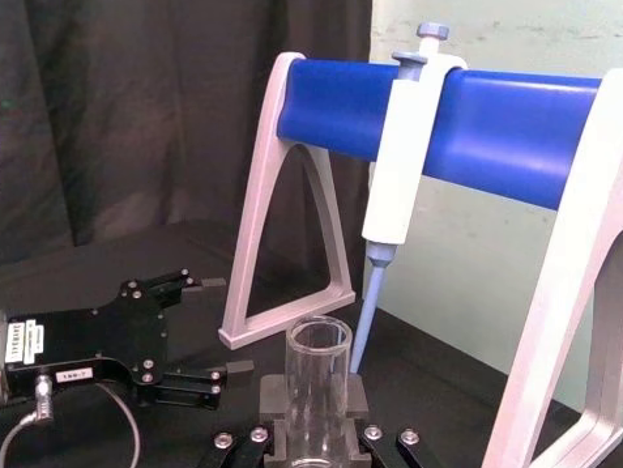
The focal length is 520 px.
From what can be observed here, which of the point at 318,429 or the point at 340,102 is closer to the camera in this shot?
the point at 318,429

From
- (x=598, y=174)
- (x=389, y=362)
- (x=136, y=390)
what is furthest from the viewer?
(x=389, y=362)

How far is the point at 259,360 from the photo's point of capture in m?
0.504

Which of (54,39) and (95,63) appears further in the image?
(95,63)

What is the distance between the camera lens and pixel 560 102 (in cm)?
28.2

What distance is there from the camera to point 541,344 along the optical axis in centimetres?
28.1

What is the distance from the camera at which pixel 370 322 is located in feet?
1.199

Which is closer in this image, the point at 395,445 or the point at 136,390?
the point at 395,445

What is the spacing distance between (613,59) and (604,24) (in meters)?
0.042

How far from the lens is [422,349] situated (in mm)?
530

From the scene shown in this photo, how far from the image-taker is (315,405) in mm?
142

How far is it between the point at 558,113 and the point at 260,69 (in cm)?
58.0

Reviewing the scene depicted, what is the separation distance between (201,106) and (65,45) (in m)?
0.211

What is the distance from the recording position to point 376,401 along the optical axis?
1.511 ft

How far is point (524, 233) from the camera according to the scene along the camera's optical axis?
2.530 feet

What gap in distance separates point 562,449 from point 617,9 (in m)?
0.492

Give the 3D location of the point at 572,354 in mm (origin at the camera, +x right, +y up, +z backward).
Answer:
(379, -176, -777)

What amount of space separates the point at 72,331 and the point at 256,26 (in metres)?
0.585

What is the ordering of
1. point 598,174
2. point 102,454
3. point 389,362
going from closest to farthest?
point 598,174, point 102,454, point 389,362

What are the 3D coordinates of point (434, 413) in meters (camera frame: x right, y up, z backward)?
(0.104, -0.154, -0.449)

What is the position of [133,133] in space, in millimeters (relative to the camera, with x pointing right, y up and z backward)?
(-261, 147, -736)

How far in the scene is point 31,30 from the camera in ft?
1.981

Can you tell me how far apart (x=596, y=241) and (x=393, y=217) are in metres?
0.113
